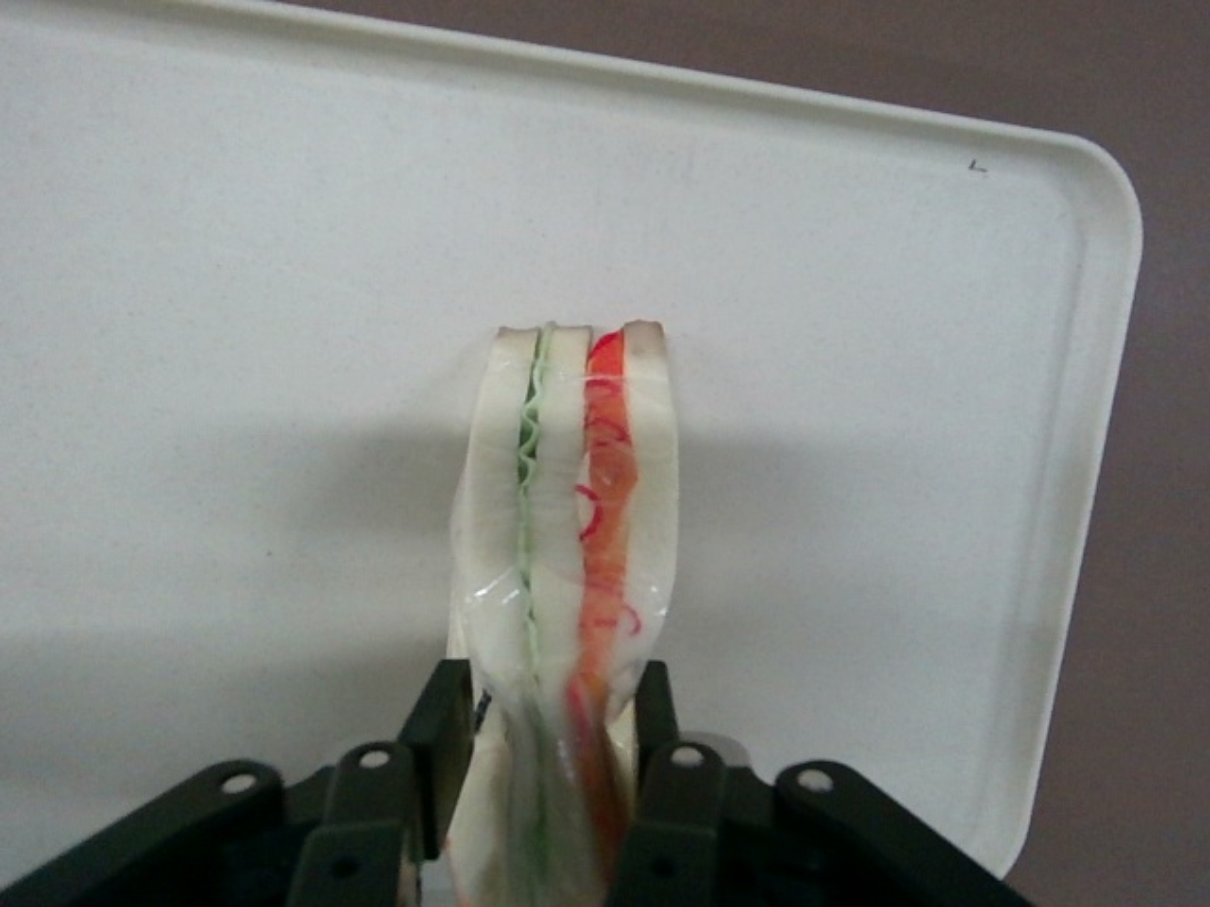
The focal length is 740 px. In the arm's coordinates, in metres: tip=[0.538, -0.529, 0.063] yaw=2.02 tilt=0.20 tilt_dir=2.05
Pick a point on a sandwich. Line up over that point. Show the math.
Sandwich: pixel (568, 511)
Spot straight below the gripper: (555, 698)
Gap right in the picture: about 0.003 m
Gap up in the picture: about 0.044 m
Picture right, in the arm's axes = (cos(yaw), sin(yaw)) = (cos(2.02), sin(2.02)) = (-0.434, 0.901)
Picture up, in the arm's axes = (-sin(yaw), cos(yaw)) = (-0.901, -0.434)
Move = gap right * picture right + gap up * picture up = 0.003 * (-0.434, 0.901) + 0.044 * (-0.901, -0.434) = (-0.041, -0.016) m
New position = tip + move = (0.538, -0.529) + (-0.041, -0.016) = (0.497, -0.545) m
Distance to move = sqrt((-0.041)^2 + (-0.016)^2) = 0.044 m
Lined up before moving (within 0.02 m)? 0.044 >= 0.02, so no
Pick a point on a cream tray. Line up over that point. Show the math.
Cream tray: pixel (227, 284)
Spot straight below the gripper: (555, 698)
Gap right in the picture: about -0.074 m
Gap up in the picture: about 0.095 m
Picture right, in the arm's axes = (cos(yaw), sin(yaw)) = (cos(2.02), sin(2.02)) = (-0.434, 0.901)
Picture up, in the arm's axes = (-sin(yaw), cos(yaw)) = (-0.901, -0.434)
Move = gap right * picture right + gap up * picture up = -0.074 * (-0.434, 0.901) + 0.095 * (-0.901, -0.434) = (-0.053, -0.108) m
New position = tip + move = (0.538, -0.529) + (-0.053, -0.108) = (0.485, -0.637) m
Distance to move = sqrt((-0.053)^2 + (-0.108)^2) = 0.120 m
Lined up before moving (within 0.02 m)? 0.120 >= 0.02, so no
